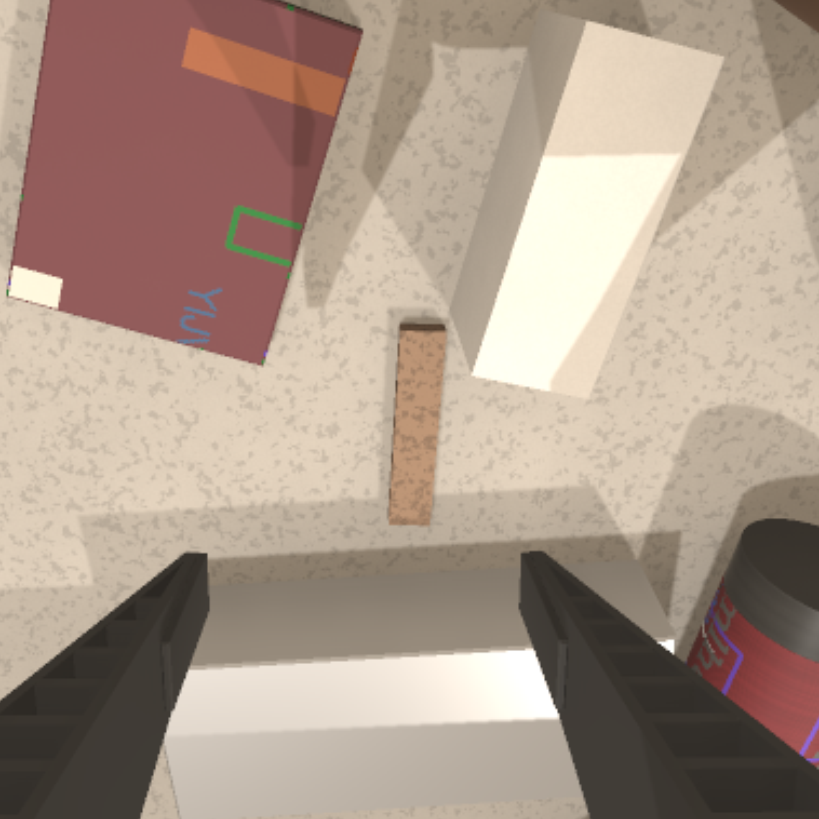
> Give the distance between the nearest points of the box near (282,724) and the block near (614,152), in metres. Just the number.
0.080
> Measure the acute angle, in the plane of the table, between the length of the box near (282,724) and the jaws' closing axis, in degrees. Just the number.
3
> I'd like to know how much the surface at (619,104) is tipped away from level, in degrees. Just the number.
0
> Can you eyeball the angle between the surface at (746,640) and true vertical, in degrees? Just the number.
24
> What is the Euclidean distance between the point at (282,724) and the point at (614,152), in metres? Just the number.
0.180
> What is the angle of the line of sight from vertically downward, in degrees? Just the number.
29
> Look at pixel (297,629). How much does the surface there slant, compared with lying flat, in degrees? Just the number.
90
